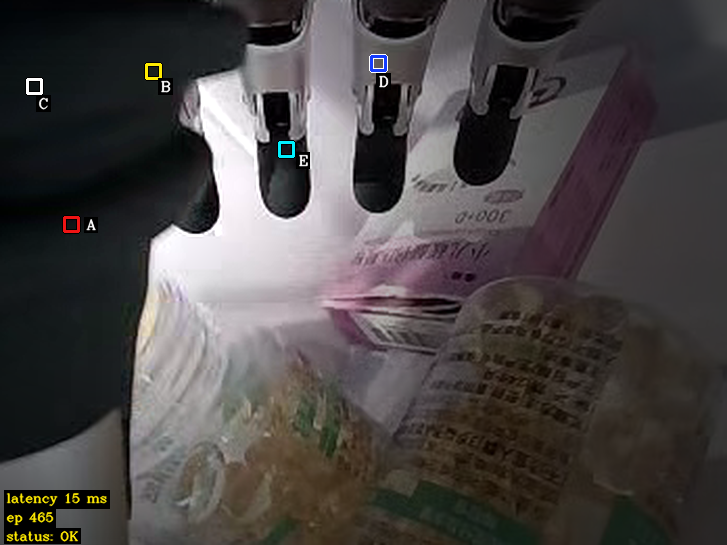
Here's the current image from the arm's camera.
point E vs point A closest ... Point A
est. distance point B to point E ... 0.096 m
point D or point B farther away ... Point D
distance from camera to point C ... 0.049 m
